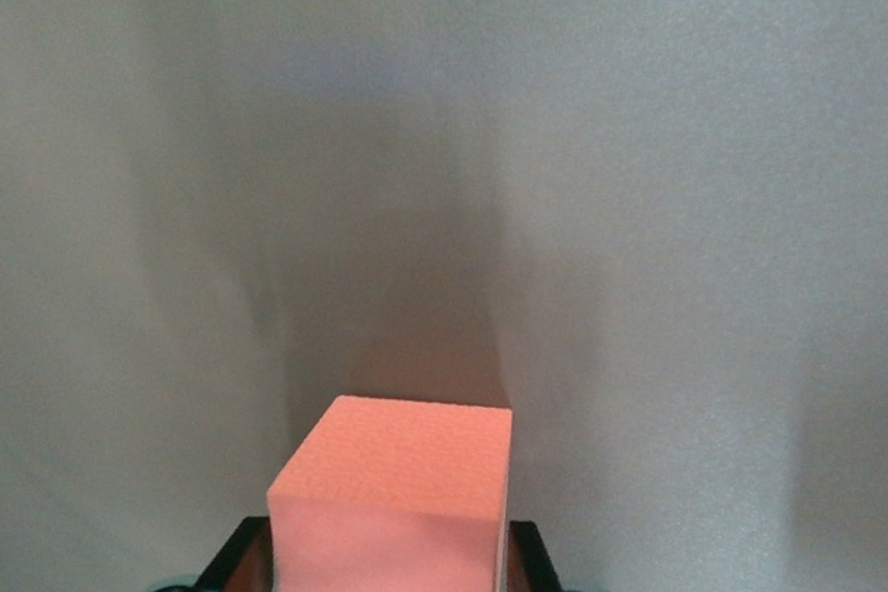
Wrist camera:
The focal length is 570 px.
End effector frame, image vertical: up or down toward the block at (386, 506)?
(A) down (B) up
B
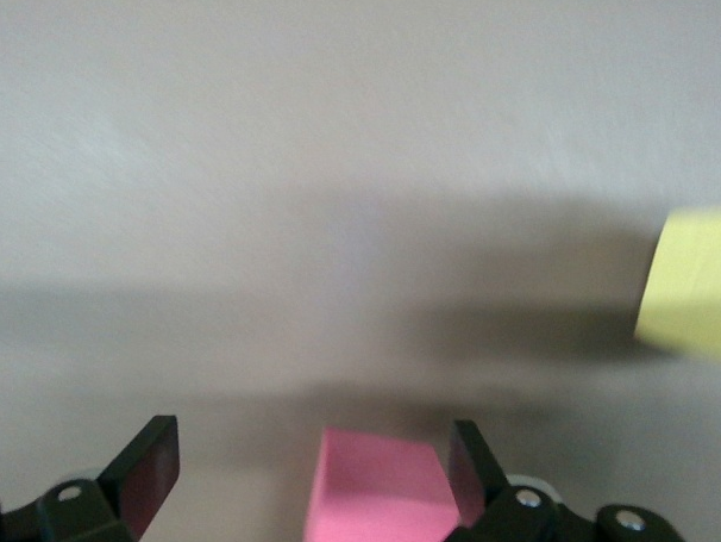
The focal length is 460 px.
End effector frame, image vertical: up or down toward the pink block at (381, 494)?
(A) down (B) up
A
